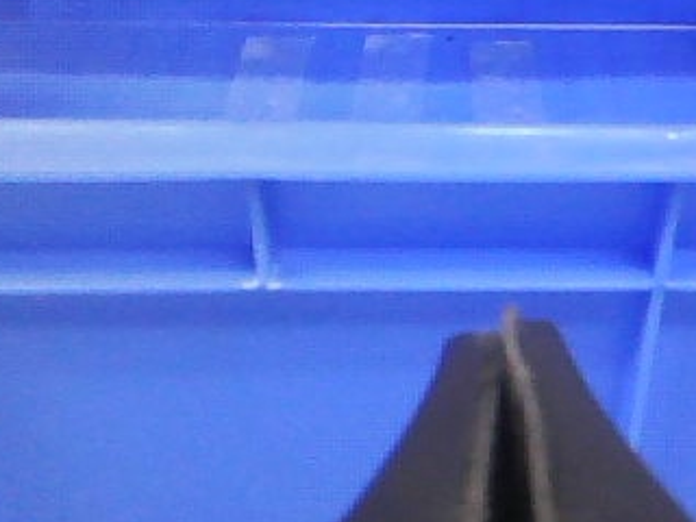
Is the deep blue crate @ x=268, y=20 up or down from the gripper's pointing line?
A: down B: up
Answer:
A
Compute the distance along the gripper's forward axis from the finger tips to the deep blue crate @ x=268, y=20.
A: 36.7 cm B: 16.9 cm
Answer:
A
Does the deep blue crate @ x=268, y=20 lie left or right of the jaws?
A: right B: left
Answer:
B
